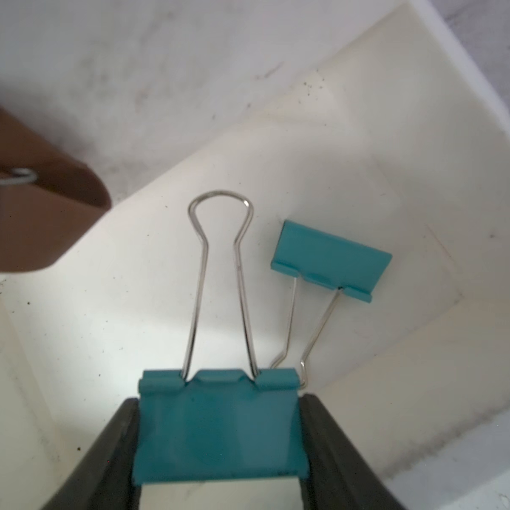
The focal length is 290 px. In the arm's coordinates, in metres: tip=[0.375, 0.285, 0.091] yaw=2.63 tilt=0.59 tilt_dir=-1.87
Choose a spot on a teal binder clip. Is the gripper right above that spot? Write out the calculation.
Teal binder clip: at (221, 427)
Where the gripper would land: (220, 413)
Gap right in the picture: about 0.003 m
Gap up in the picture: about 0.001 m
Picture right, in the arm's axes = (cos(yaw), sin(yaw)) = (cos(2.63), sin(2.63)) = (-0.872, 0.490)
Picture up, in the arm's axes = (-sin(yaw), cos(yaw)) = (-0.490, -0.872)
Move = gap right * picture right + gap up * picture up = 0.003 * (-0.872, 0.490) + 0.001 * (-0.490, -0.872) = (-0.003, 0.001) m
New position = tip + move = (0.375, 0.285) + (-0.003, 0.001) = (0.372, 0.286) m
Length of the move = sqrt((-0.003)^2 + 0.001^2) = 0.003 m
Lined up (within 0.02 m)? 0.003 < 0.02, so yes
